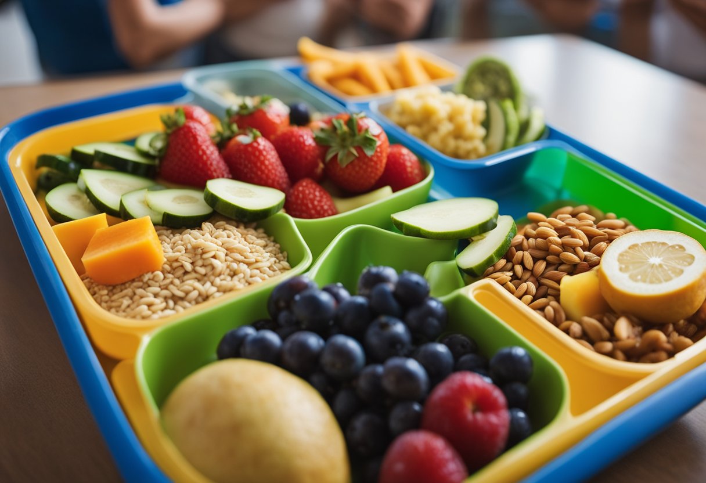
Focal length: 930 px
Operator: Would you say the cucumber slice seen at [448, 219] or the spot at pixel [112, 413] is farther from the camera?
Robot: The cucumber slice seen at [448, 219].
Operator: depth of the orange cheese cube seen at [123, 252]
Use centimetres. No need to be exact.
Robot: 34cm or so.
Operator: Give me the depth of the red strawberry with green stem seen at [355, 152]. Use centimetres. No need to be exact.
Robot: Close to 40cm.
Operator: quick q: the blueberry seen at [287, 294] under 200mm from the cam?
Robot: No
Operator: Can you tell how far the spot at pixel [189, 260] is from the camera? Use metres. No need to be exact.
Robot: Roughly 0.36m.
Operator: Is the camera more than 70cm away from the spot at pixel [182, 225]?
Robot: No
